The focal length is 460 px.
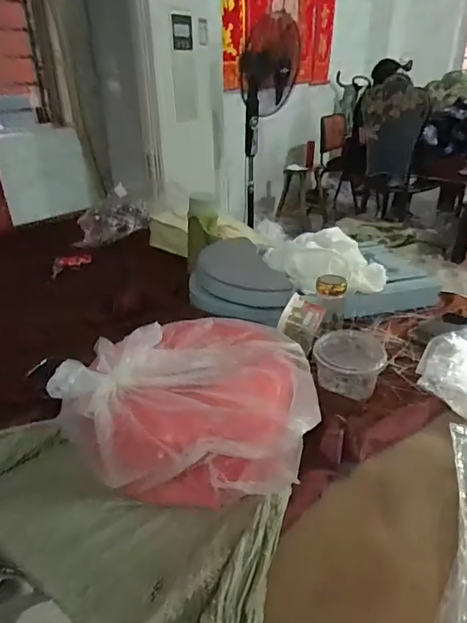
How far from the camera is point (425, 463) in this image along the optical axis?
606 mm

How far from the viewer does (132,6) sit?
161.5 centimetres

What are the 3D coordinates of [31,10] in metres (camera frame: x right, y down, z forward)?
(-0.759, -1.130, 1.734)

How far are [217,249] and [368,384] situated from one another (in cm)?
45.1

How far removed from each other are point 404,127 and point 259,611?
2408 millimetres

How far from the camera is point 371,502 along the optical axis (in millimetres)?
569

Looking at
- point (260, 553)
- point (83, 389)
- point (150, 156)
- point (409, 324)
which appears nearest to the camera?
point (260, 553)

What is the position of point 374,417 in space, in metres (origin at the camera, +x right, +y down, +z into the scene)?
(0.207, 0.155, 0.678)

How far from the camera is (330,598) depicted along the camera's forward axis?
18.90 inches

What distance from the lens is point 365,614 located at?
0.469 meters

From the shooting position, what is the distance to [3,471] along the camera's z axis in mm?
611

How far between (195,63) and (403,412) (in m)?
1.709

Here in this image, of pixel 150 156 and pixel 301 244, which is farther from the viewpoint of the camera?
pixel 150 156

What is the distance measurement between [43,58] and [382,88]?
1.594 metres

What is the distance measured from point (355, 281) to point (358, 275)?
0.052 ft

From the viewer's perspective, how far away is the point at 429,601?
47.2 centimetres

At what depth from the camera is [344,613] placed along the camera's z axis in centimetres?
46.9

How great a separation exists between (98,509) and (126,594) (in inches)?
4.57

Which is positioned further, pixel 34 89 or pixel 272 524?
pixel 34 89

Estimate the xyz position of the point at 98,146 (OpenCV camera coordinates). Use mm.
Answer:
(-593, -725, 2025)

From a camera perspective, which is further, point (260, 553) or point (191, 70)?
point (191, 70)

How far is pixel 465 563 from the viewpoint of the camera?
18.79 inches

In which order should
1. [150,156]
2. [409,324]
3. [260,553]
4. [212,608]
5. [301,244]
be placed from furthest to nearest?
[150,156] > [301,244] > [409,324] > [260,553] > [212,608]
